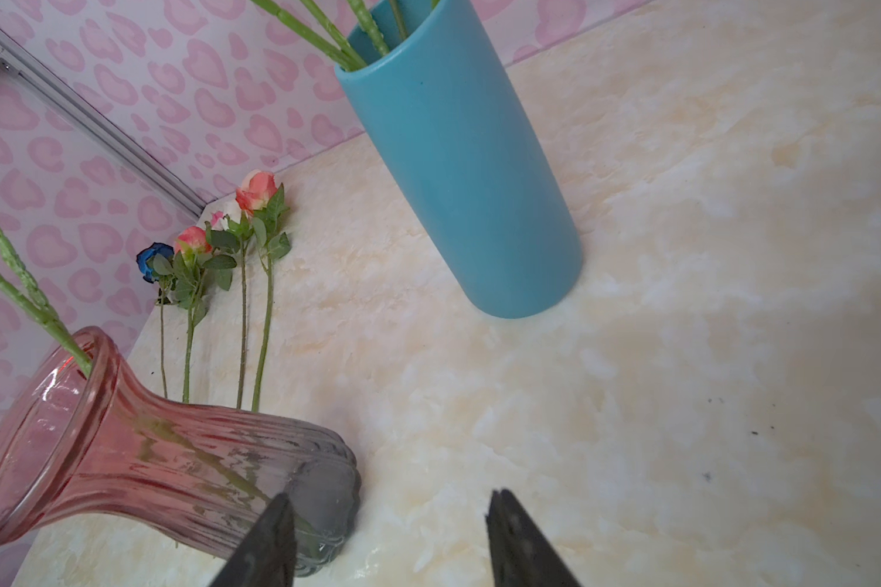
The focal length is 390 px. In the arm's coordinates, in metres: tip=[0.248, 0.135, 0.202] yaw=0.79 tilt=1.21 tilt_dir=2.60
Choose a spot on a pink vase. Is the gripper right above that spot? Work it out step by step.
Pink vase: pixel (93, 447)
Where the gripper would land: (572, 575)
Error right in the image ≈ -0.148 m
Error up in the image ≈ 0.040 m
Image right, in the arm's axes = (cos(yaw), sin(yaw)) = (cos(0.79), sin(0.79)) = (0.704, 0.710)
Image up, in the arm's axes = (-sin(yaw), cos(yaw)) = (-0.710, 0.704)
Move = error right × image right + error up × image up = -0.148 × (0.704, 0.710) + 0.040 × (-0.710, 0.704) = (-0.133, -0.077) m
Goal = tip + move = (0.248, 0.135) + (-0.133, -0.077) = (0.115, 0.058) m
Distance to move = √((-0.133)² + (-0.077)²) = 0.154 m
Lined up (within 0.02 m)? 0.154 ≥ 0.02, so no
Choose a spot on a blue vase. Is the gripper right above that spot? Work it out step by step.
Blue vase: pixel (433, 98)
Where the gripper would land: (572, 575)
Error right in the image ≈ 0.027 m (as if seen from straight overhead; perspective puts the point's pixel left of the landing spot)
Error up in the image ≈ 0.162 m
Image right, in the arm's axes = (cos(yaw), sin(yaw)) = (cos(0.79), sin(0.79)) = (0.704, 0.710)
Image up, in the arm's axes = (-sin(yaw), cos(yaw)) = (-0.710, 0.704)
Move = error right × image right + error up × image up = 0.027 × (0.704, 0.710) + 0.162 × (-0.710, 0.704) = (-0.096, 0.133) m
Goal = tip + move = (0.248, 0.135) + (-0.096, 0.133) = (0.152, 0.268) m
Distance to move = √((-0.096)² + 0.133²) = 0.164 m
Lined up (within 0.02 m)? 0.164 ≥ 0.02, so no
